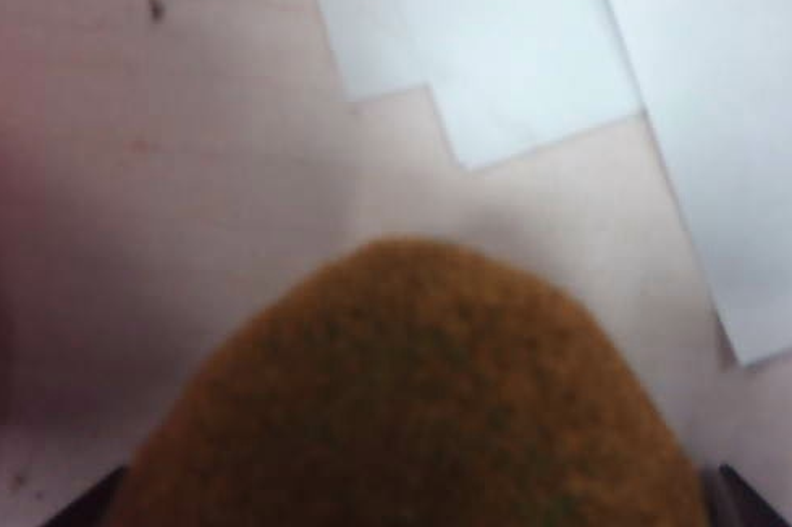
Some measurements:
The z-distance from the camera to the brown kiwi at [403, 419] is 95mm.
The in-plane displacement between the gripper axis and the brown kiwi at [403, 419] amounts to 3mm to the left and 7mm up.
